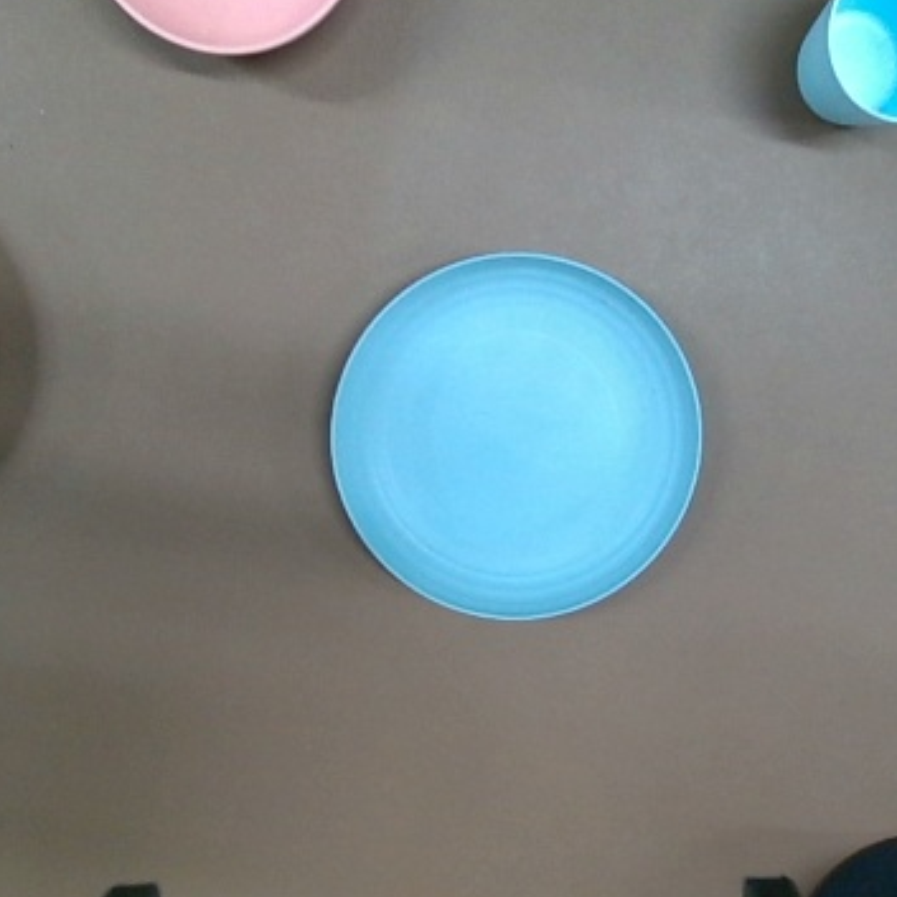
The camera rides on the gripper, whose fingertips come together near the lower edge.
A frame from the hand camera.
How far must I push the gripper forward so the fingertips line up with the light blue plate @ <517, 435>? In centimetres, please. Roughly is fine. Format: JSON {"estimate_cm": 40}
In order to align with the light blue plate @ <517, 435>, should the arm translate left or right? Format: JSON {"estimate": "right"}
